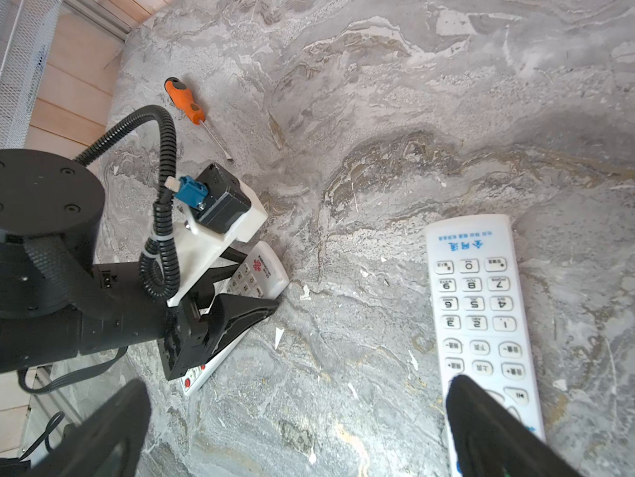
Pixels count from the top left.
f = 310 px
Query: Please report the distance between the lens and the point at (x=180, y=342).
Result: 0.212 m or so.
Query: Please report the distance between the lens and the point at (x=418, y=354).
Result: 0.227 m or so.
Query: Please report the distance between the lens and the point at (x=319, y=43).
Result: 0.318 m or so.
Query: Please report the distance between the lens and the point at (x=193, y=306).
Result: 0.217 m or so.
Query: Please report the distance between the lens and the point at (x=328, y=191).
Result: 0.287 m or so.
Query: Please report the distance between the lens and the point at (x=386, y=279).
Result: 0.246 m or so.
